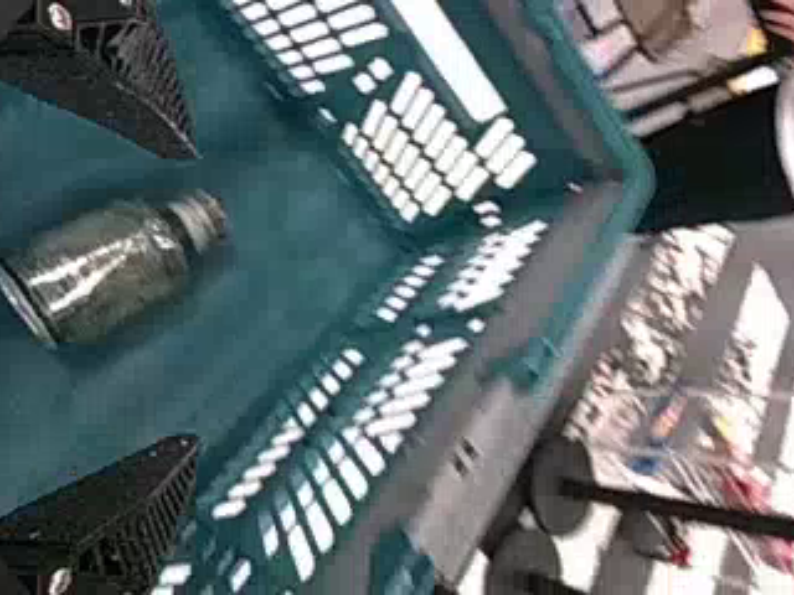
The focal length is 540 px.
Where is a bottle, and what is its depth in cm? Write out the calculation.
Position in the image: (107, 273)
Edges: (92, 212), (143, 305)
Size in the image = √((143 - 92)² + (305 - 212)²) = 106 px
Actual size ≈ 6.2 cm
Depth = focal length × actual size / size in the image = 540 × 6.2 / 106 = 31.6 cm
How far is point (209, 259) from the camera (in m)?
0.413
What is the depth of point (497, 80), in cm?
34.2
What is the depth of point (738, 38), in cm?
305.7
